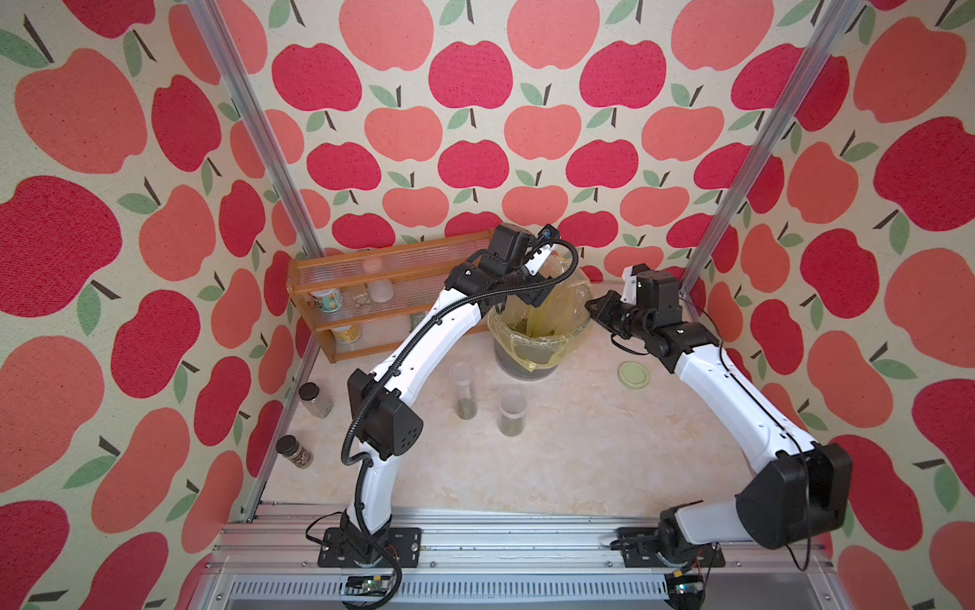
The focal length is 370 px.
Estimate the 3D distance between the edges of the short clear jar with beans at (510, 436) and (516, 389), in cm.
13.2
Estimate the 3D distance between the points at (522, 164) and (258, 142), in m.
0.641
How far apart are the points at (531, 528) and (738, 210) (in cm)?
96.9
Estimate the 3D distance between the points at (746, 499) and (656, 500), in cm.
39.4
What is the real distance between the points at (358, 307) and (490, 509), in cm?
58.3
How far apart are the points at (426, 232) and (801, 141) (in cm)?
93.3
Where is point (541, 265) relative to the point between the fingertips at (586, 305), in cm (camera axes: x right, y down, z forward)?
-11.9, -7.2, -12.2
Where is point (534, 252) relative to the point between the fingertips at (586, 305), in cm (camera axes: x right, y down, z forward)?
-13.3, -9.2, -13.9
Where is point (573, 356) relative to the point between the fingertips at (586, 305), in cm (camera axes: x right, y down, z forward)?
2.3, 13.7, 22.8
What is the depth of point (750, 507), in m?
0.458
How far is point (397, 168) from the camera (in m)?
0.975
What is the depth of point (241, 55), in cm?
77.6
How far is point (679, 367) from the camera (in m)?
0.564
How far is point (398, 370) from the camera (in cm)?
51.2
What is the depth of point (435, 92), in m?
0.849
